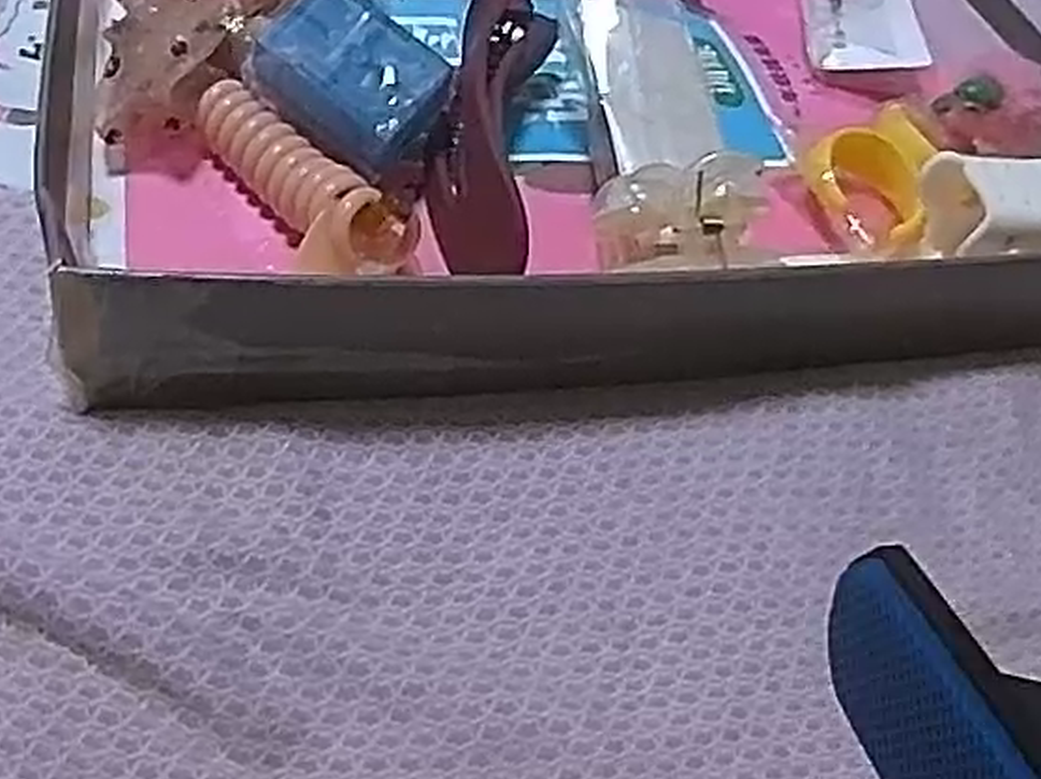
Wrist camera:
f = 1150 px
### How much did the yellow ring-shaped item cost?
I can't tell its price from the photo.

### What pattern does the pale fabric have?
A honeycomb-like mesh texture

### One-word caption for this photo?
Trinkets

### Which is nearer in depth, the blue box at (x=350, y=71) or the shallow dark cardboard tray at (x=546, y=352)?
shallow dark cardboard tray

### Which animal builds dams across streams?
The beaver

